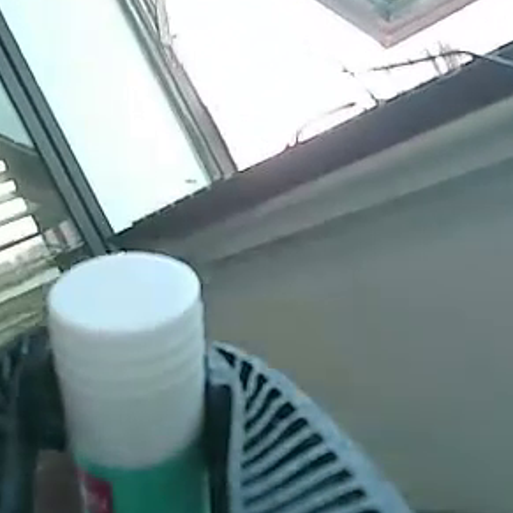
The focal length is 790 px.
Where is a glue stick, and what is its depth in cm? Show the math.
Position in the image: (126, 309)
Edges: (70, 441), (200, 435)
Size in pixels = sqrt((200 - 70)^2 + (441 - 435)^2) = 130 px
True size: about 1.9 cm
Depth = focal length * true size / size in pixels = 790 * 1.9 / 130 = 11.5 cm
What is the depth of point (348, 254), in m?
0.593
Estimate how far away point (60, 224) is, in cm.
77.7
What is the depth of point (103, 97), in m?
0.777
